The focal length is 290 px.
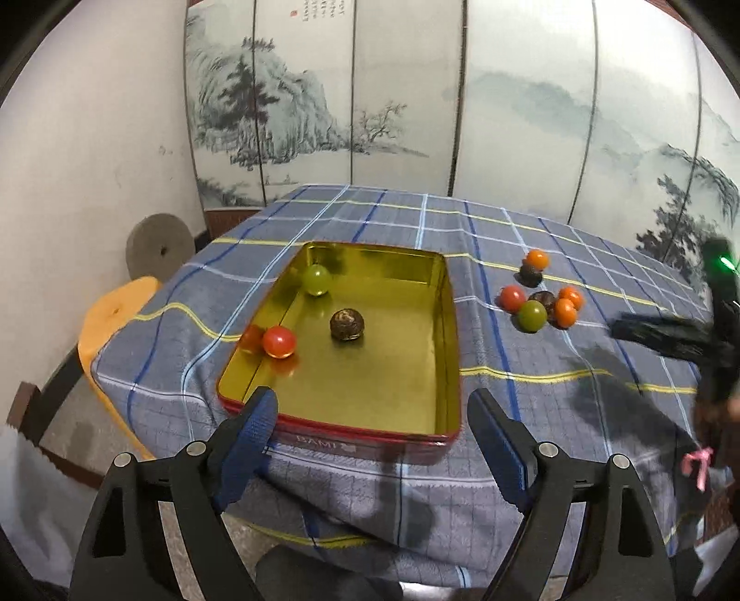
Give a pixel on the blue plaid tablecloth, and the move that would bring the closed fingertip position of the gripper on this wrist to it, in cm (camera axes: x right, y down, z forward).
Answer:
(532, 407), offset (15.1, 5.4, 9.2)

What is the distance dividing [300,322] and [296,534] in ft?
0.704

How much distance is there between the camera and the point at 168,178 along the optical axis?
1213 mm

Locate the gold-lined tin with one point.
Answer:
(447, 324)

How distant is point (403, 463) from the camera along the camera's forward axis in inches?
7.47

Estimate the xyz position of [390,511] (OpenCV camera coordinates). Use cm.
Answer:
(1.3, 13.7, 16.0)

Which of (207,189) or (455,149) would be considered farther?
(207,189)

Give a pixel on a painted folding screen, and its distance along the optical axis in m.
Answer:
(407, 93), 0.824 m

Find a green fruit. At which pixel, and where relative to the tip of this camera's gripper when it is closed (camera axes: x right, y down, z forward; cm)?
[317,279], offset (-6.1, -7.3, 19.1)

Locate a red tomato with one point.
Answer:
[512,297]

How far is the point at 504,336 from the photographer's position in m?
0.293

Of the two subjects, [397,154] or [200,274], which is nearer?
[200,274]

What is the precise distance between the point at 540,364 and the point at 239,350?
295 mm

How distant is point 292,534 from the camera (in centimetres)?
15.3

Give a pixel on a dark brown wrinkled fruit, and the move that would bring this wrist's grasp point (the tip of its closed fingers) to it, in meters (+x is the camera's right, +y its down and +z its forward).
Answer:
(347, 325), offset (-0.022, -0.022, 0.146)

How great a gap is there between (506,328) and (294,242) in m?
0.347

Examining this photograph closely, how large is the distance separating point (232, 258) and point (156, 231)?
126.8 cm

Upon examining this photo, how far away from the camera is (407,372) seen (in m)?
0.259

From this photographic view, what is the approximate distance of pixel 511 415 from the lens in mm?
216

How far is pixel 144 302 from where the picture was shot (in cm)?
57.7

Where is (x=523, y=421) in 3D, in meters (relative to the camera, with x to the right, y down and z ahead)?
(0.135, 0.096, 0.212)

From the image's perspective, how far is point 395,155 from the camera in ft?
3.358

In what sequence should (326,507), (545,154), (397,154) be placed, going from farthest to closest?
(397,154), (545,154), (326,507)
